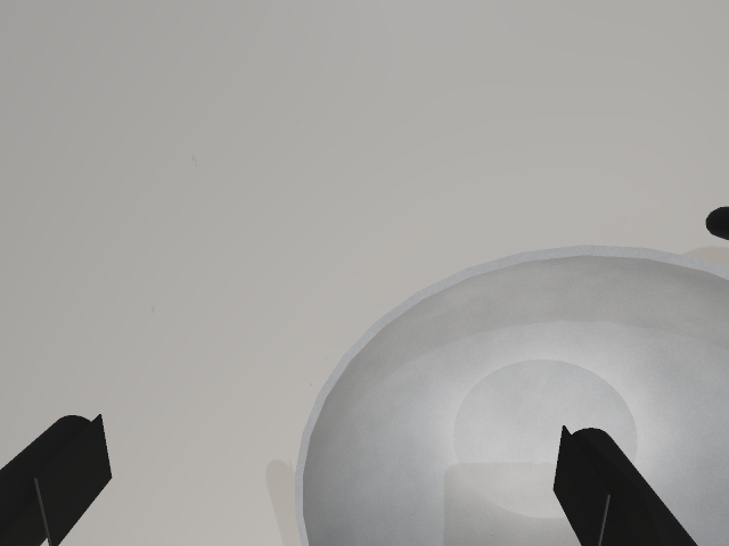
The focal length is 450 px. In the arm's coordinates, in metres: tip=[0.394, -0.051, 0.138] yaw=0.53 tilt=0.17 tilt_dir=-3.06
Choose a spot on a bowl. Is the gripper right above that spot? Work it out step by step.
Bowl: pixel (505, 396)
Spot straight below the gripper: (373, 354)
Gap right in the picture: about 0.055 m
Gap up in the picture: about -0.029 m
Picture right, in the arm's axes = (cos(yaw), sin(yaw)) = (cos(0.53), sin(0.53)) = (0.863, 0.506)
Picture up, in the arm's axes = (-sin(yaw), cos(yaw)) = (-0.506, 0.863)
Move = gap right * picture right + gap up * picture up = 0.055 * (0.863, 0.506) + (-0.029) * (-0.506, 0.863) = (0.062, 0.003) m
New position = tip + move = (0.394, -0.051) + (0.062, 0.003) = (0.456, -0.048) m
Length of the move = sqrt(0.062^2 + 0.003^2) = 0.062 m
Lined up (within 0.02 m)? 0.062 >= 0.02, so no
